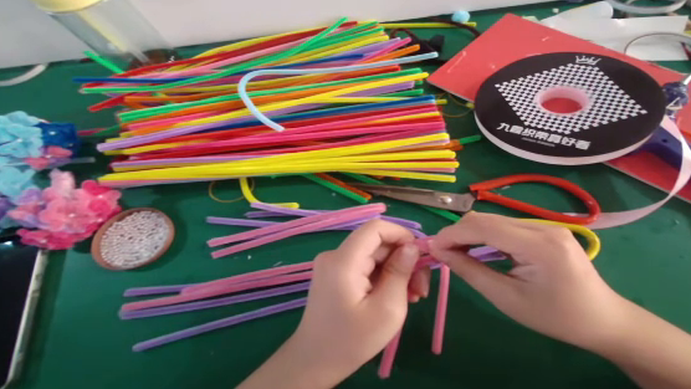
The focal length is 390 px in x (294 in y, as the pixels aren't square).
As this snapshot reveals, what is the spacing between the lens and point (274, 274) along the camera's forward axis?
32.5 cm

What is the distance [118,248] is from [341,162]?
0.223 m

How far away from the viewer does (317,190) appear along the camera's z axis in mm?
363

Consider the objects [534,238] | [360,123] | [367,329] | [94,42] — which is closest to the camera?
[534,238]

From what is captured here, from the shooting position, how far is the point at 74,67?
513mm

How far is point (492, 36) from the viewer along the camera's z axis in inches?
15.09

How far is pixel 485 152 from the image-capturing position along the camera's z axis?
36.2cm

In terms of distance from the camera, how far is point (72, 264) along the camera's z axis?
1.247 ft

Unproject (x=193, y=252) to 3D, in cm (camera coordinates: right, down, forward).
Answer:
(-13.0, 6.2, 36.3)

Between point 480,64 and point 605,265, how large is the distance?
26.7 cm

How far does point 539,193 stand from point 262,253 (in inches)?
9.64

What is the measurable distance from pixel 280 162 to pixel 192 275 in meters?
0.145

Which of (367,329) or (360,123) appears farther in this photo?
(360,123)

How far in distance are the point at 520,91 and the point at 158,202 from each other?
0.368m

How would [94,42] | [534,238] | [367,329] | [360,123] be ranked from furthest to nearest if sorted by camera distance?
[94,42] → [360,123] → [367,329] → [534,238]

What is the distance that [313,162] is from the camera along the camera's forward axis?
33.8 centimetres

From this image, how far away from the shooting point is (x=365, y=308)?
22.2 centimetres

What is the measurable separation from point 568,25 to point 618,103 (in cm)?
16.2

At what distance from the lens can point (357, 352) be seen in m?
0.228

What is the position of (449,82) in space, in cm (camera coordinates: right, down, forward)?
(10.8, -15.3, 37.5)

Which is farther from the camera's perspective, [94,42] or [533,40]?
[94,42]

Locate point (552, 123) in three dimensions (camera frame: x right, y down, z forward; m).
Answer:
(0.177, -0.081, 0.314)
